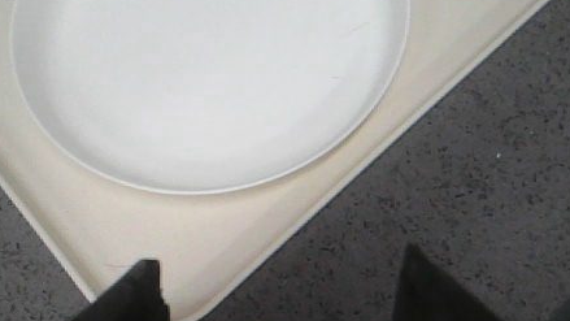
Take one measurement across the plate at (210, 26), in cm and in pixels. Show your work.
Actual size ≈ 18.3 cm
Edges: (12, 35), (405, 35)
Apparent size = 405 − 12 = 393 px
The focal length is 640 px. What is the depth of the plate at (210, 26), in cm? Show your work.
Distance from the camera = focal length × actual size ÷ apparent size = 640 × 18.3 ÷ 393 = 29.8 cm
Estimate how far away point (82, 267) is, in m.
0.270
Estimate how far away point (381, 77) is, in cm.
28.4
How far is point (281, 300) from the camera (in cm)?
26.3
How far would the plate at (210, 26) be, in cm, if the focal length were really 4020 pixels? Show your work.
Distance from the camera = focal length × actual size ÷ apparent size = 4020 × 18.3 ÷ 393 = 187.2 cm
